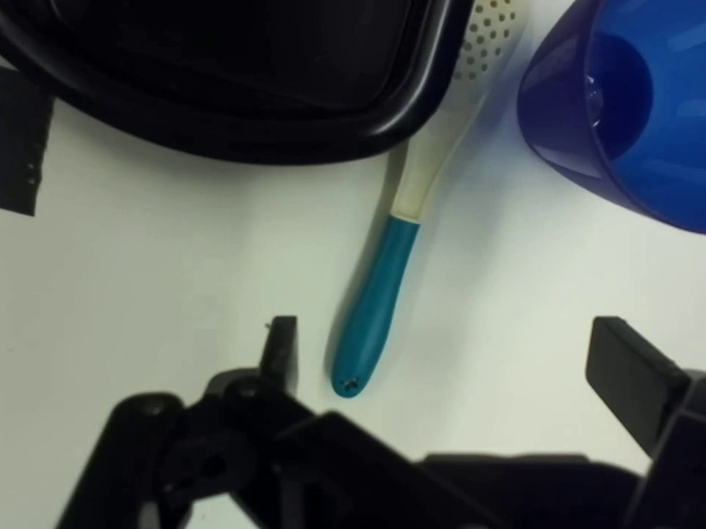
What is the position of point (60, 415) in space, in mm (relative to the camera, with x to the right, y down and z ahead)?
(-120, 62, 218)

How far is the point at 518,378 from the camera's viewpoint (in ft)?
0.758

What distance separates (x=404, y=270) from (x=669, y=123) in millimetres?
109

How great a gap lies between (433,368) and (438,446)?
0.118 ft

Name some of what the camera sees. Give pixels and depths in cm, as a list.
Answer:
- black tray (217, 143): 17.0 cm
- dishing spoon (407, 207): 20.6 cm
- blue cup (695, 128): 18.8 cm
- white table (121, 249): 20.6 cm

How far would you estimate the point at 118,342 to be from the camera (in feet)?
0.701

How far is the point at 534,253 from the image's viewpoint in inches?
8.68

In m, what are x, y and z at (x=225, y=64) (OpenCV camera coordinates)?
(-0.046, -0.072, 0.193)

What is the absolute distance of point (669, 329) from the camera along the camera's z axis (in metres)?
0.232

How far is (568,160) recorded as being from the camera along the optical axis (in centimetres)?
16.4

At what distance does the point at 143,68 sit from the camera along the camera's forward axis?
18.5 centimetres

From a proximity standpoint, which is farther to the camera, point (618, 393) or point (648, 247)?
point (648, 247)

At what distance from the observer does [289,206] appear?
0.208m

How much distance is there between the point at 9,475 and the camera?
0.222m

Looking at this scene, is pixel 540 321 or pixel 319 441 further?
pixel 540 321

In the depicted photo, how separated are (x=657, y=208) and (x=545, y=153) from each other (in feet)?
0.171

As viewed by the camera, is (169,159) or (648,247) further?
(648,247)

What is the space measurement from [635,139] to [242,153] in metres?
0.147
